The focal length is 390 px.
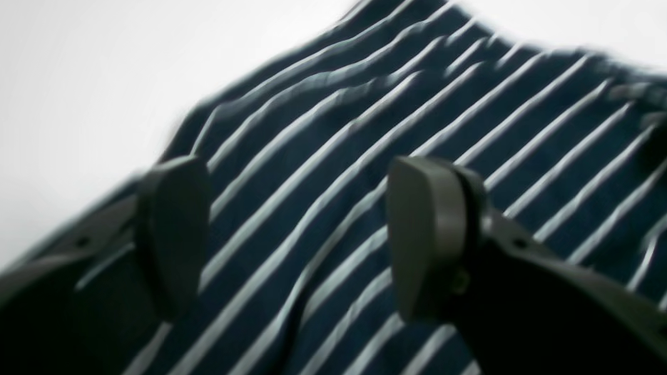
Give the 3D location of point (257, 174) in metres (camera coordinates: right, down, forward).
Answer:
(-0.059, -0.010, 0.297)

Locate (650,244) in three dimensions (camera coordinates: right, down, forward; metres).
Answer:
(0.225, 0.041, 0.287)

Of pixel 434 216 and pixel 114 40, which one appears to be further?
pixel 114 40

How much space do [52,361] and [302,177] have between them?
23.9 cm

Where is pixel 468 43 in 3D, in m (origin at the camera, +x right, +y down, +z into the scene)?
(0.124, -0.133, 0.374)

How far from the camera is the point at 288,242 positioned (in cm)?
27.3

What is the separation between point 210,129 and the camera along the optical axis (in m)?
0.317

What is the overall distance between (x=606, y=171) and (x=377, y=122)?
17.7 cm

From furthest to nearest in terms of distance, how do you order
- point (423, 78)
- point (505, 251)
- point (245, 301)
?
1. point (423, 78)
2. point (245, 301)
3. point (505, 251)

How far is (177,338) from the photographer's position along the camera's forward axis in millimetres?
242

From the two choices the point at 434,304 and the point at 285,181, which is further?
the point at 285,181

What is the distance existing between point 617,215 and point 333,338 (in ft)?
0.738

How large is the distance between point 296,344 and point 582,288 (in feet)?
0.684

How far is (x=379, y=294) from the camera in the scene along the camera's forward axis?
10.18 inches

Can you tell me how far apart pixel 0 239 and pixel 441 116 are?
355mm

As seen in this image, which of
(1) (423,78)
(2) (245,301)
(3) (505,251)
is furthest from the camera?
(1) (423,78)

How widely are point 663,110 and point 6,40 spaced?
1.906ft

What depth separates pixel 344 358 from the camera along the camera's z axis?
0.241m

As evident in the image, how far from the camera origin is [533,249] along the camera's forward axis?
3.02 inches

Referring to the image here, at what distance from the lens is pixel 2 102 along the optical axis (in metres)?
0.319

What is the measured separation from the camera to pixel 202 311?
251mm

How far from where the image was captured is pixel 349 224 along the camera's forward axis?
0.921ft

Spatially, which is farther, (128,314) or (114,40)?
(114,40)
